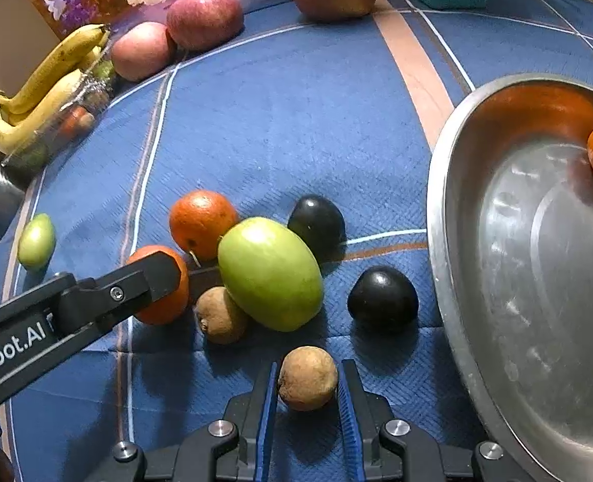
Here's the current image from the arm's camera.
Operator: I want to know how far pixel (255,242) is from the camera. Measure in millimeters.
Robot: Depth: 124 millimeters.
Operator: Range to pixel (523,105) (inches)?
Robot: About 5.4 inches.
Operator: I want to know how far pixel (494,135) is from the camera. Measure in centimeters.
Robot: That's 14.0 centimeters.
